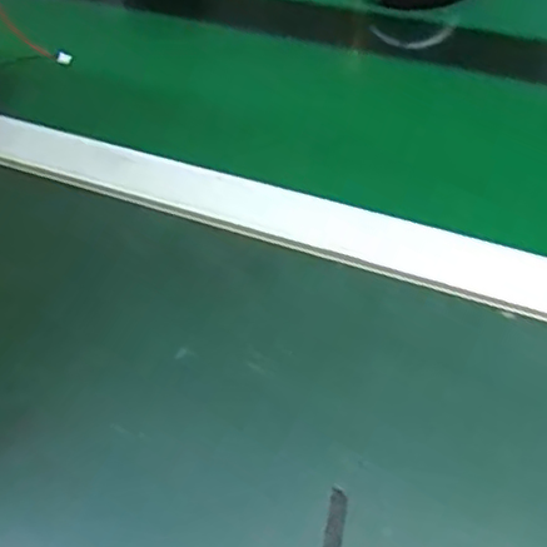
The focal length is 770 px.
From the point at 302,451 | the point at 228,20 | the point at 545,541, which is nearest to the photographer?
the point at 545,541

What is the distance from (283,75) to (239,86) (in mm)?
44

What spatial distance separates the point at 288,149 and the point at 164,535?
46.1 cm

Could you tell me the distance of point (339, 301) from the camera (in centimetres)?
42.8

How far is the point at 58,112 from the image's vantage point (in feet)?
2.06

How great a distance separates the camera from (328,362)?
16.55 inches

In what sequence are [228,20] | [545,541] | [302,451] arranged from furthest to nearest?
[228,20]
[302,451]
[545,541]

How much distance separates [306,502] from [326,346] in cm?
8.2

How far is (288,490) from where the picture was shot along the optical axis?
0.40 m

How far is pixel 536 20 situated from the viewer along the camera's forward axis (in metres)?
0.71

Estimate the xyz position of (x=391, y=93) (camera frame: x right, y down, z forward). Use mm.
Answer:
(115, -177, 746)

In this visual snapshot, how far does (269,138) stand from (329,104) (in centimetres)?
6.8

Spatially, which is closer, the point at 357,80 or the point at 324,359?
the point at 324,359

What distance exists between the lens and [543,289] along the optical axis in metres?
0.45

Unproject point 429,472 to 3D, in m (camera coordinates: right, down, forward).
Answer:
(0.078, 0.099, 0.386)

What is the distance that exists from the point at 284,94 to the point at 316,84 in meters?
0.03

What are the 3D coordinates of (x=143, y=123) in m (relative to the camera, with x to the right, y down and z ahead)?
(-0.121, -0.140, 0.715)

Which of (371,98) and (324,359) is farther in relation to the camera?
(371,98)

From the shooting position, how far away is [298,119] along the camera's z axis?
0.76 m

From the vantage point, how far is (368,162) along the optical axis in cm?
78.2

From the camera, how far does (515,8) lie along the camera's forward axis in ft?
2.34

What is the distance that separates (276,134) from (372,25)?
14.0 centimetres

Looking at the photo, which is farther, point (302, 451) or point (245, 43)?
point (245, 43)
